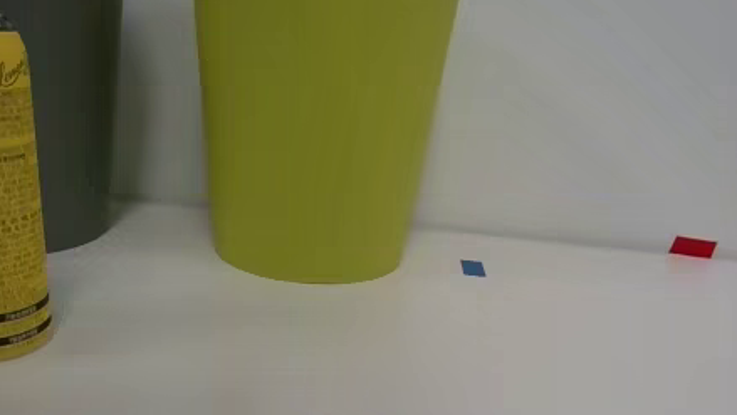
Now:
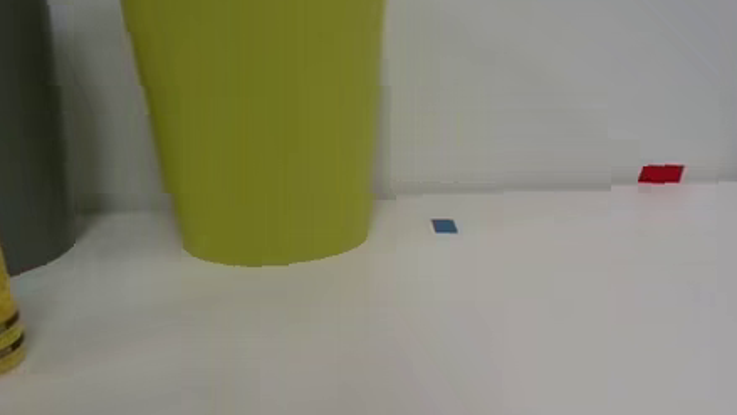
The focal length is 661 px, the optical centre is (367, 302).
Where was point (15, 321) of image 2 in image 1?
[45, 304]
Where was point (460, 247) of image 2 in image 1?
[490, 289]
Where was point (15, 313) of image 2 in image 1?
[46, 295]
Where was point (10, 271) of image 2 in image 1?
[47, 251]
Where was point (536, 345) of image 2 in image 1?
[552, 405]
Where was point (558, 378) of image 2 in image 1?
out of view
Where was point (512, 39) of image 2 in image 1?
[568, 93]
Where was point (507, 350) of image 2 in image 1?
[524, 405]
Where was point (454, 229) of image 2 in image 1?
[482, 272]
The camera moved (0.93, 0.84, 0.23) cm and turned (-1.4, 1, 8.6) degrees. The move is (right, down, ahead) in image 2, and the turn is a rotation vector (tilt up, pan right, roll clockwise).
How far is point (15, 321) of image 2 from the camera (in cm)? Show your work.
Match in image 1: (45, 304)
Lens distortion: small
With the camera's turn undone = (45, 304) rotated by (1.4, -1, -8.6) degrees = (34, 337)
Disparity in x = 34 - 15 = 19 px
Pixels from centre = 34 - 367 = -333 px
Depth = (focal length * move right - pixels from centre * move ahead) / disparity = (661 * 0.93 - (-333) * 0.23) / 19 = (614.73 - (-76.59)) / 19 = 691.32 / 19 = 36.4 cm
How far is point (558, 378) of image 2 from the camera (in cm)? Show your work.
Match in image 1: out of view, so can't triangulate
Depth: about 33.2 cm
